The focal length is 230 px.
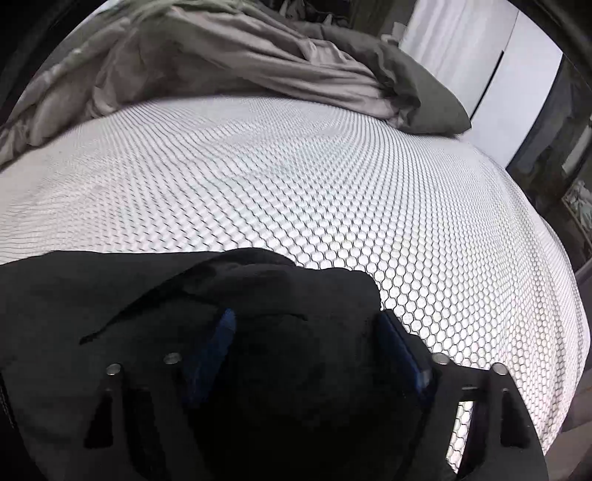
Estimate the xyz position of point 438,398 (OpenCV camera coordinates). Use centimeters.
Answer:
(4.3, 4.7, 5.1)

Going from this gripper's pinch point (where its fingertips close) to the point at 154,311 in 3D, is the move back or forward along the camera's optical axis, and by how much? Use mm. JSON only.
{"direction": "back", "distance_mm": 24}

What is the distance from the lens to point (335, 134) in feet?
1.046

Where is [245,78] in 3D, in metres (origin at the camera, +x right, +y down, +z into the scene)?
(-0.126, -0.376, 0.385)

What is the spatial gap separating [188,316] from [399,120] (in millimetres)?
559

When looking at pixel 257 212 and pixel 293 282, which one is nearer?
pixel 293 282

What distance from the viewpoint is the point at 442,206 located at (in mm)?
251

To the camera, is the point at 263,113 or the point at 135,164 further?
the point at 263,113

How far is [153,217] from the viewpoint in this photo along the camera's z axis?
152mm

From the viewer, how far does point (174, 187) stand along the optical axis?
178 mm

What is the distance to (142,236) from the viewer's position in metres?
0.138

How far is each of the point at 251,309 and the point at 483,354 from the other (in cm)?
18.2

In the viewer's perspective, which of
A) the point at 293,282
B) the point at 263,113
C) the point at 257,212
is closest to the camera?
the point at 293,282

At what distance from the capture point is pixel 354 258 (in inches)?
6.55

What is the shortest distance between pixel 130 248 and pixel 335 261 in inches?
5.96

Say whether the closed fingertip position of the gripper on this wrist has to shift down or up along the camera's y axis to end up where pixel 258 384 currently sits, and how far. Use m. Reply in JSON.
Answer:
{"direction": "down", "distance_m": 0.026}

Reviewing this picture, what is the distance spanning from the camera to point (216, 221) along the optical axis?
163 mm

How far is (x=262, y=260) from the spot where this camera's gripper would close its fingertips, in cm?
4.3

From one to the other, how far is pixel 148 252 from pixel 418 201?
0.899ft

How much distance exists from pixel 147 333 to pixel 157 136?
27.5cm

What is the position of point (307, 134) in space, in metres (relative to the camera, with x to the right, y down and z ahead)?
(0.006, -0.166, 0.300)

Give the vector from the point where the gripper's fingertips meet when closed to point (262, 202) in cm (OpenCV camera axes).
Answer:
(-3.5, -7.6, 5.6)

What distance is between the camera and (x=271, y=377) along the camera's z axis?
9.4 cm

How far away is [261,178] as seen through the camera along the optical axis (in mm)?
209

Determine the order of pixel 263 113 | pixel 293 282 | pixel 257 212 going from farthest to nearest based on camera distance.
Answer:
pixel 263 113 → pixel 257 212 → pixel 293 282

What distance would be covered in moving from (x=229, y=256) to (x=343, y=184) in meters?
0.145

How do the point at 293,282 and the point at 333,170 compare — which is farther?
the point at 333,170
